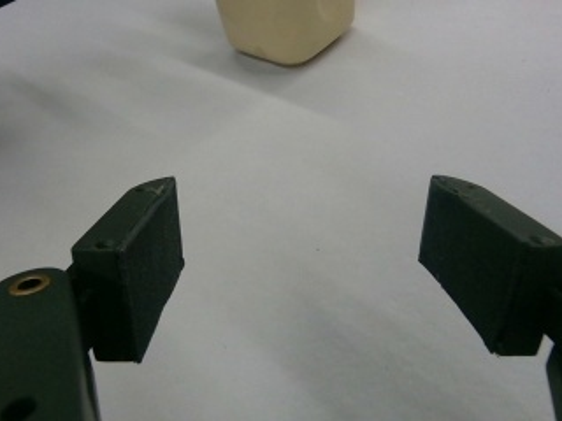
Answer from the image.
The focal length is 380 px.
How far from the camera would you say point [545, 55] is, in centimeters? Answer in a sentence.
In this image, the depth of point [545, 55] is roughly 24.6 centimetres.
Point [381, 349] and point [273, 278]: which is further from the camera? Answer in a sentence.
Comparing point [381, 349] with point [273, 278], the object at greater depth is point [273, 278].
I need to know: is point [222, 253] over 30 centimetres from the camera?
No.
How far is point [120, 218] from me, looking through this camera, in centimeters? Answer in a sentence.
The range from the camera to point [120, 218] is 8.1 centimetres.
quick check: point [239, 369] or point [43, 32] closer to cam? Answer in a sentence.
Between point [239, 369] and point [43, 32], the one closer to the camera is point [239, 369].
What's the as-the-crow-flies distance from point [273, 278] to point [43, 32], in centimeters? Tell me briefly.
Straight-line distance, point [273, 278] to point [43, 32]: 39.8 centimetres.
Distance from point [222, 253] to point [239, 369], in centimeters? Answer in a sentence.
A string stretched from point [239, 369] to point [222, 253] would measure 5.6 centimetres.
